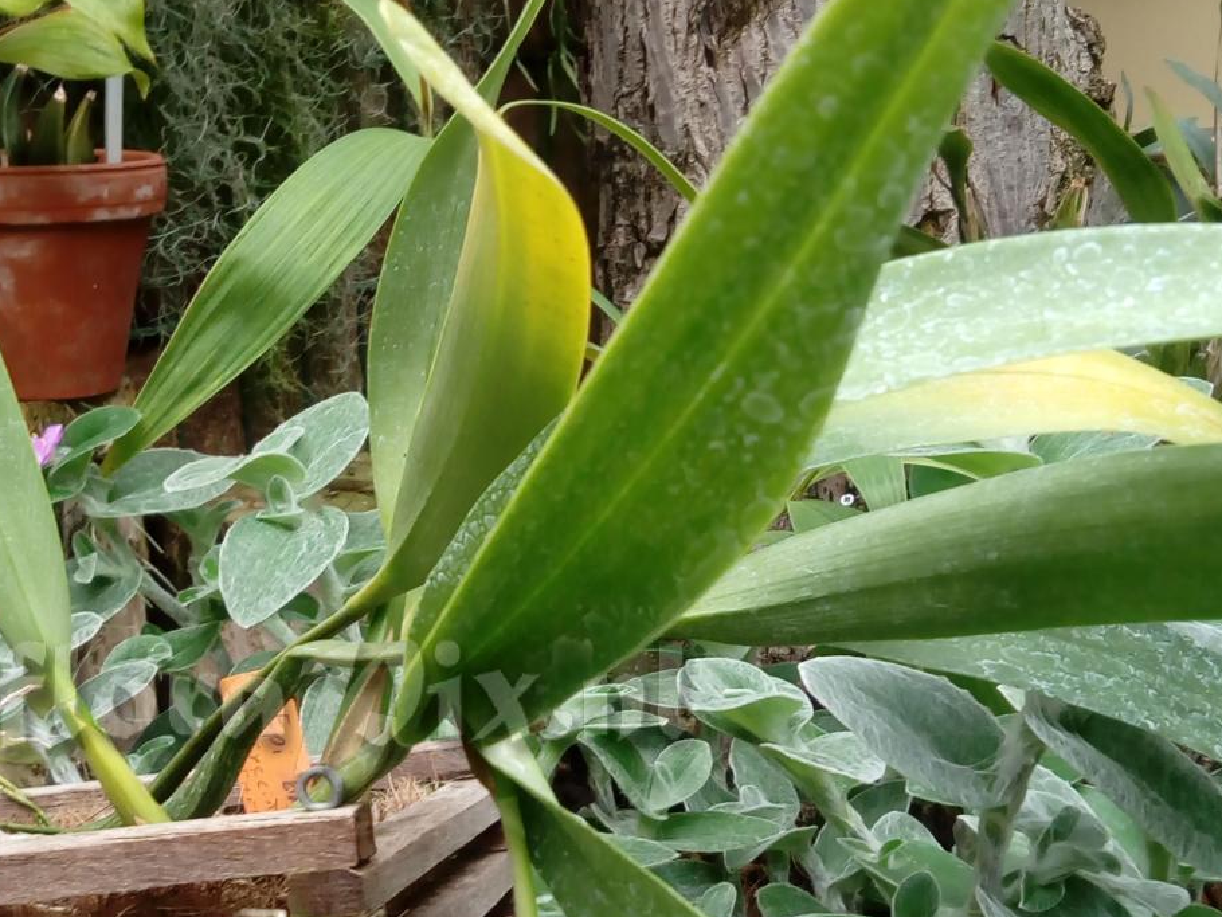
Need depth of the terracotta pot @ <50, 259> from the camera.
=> The terracotta pot @ <50, 259> lies at roughly 108.2cm from the camera.
